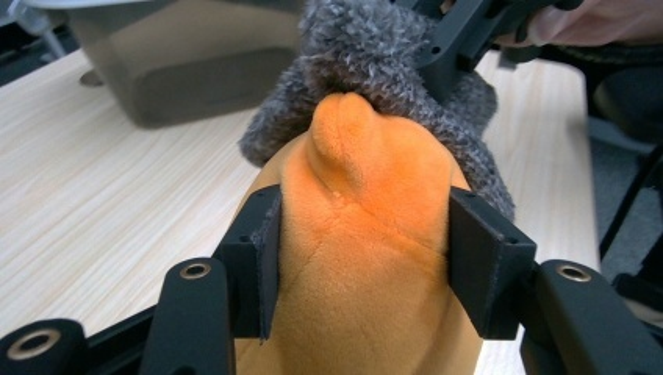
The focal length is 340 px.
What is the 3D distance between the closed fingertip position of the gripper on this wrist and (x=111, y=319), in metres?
0.186

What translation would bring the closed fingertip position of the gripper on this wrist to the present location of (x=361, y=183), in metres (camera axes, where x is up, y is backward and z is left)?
(0.007, 0.029, 0.003)

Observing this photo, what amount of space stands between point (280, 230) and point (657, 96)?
337 mm

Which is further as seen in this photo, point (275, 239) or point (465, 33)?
point (465, 33)

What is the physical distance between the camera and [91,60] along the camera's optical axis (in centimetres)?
26.6

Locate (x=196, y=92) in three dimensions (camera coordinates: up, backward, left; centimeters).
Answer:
(8.8, -31.5, 12.5)

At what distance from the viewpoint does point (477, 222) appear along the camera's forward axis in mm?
75

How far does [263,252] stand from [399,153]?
4.2cm

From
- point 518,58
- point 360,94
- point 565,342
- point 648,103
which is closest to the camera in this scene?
point 565,342

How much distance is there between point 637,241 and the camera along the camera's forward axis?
100.3 cm

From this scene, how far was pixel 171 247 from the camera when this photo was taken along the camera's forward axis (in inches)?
9.38

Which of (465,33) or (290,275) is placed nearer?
(290,275)

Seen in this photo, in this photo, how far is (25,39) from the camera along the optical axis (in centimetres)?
175.1

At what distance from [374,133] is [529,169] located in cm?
25.7

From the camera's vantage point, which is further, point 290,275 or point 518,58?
point 518,58

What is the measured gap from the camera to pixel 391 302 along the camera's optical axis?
3.23 inches

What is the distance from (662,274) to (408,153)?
48.5cm

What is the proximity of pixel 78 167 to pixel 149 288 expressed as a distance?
151mm

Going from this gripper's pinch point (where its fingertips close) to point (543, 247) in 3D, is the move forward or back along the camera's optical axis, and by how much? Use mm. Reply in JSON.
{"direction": "forward", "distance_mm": 124}

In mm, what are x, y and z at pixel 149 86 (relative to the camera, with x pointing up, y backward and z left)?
(88, -295, 158)

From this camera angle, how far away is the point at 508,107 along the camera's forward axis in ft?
1.143

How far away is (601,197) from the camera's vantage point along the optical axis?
3.580 ft

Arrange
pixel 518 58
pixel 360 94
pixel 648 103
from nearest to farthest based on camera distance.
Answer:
pixel 360 94
pixel 518 58
pixel 648 103

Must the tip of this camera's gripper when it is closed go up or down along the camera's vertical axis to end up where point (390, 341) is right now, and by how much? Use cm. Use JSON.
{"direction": "down", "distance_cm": 3.1}

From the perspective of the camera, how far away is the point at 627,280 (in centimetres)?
38.3

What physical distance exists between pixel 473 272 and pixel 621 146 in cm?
157.4

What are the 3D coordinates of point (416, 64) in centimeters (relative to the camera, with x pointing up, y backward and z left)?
(3.8, -10.4, -2.7)
